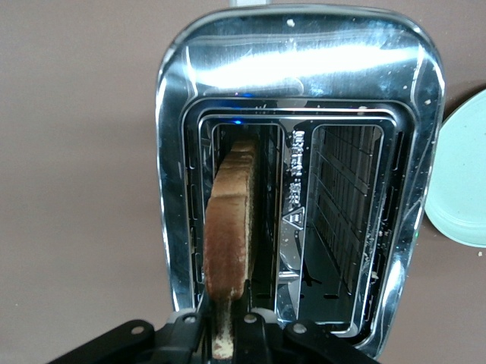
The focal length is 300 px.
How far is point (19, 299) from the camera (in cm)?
41.3
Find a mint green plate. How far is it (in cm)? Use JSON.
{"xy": [456, 200], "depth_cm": 35.4}
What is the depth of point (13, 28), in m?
0.296
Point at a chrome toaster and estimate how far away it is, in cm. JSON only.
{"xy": [336, 86], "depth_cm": 14.1}
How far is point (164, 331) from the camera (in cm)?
11.2
